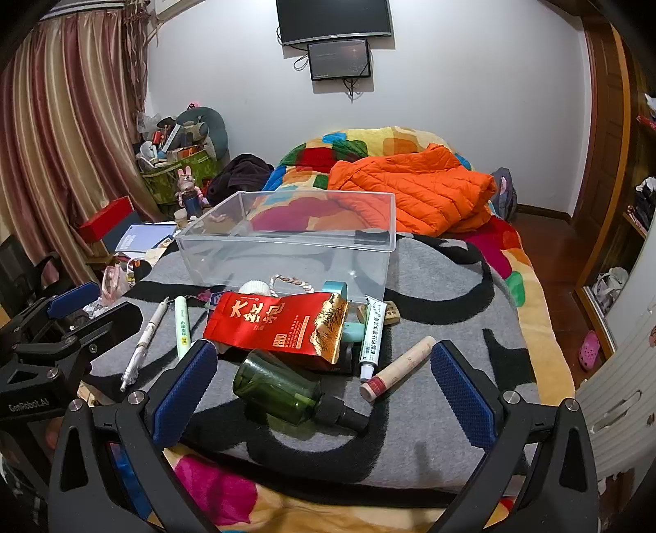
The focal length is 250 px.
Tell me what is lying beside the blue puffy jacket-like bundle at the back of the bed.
The puffy bundle there is orange, not blue; a multicoloured quilt is beside it.
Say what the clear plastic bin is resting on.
The clear plastic bin is resting on the grey-and-black blanket on the bed.
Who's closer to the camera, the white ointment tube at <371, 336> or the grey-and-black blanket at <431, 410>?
grey-and-black blanket
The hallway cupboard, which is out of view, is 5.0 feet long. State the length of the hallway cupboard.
5.0 feet
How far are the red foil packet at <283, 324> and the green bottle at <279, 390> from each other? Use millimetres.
55
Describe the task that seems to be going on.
Small items seem to be getting sorted or packed into a clear container with a pair of grippers.
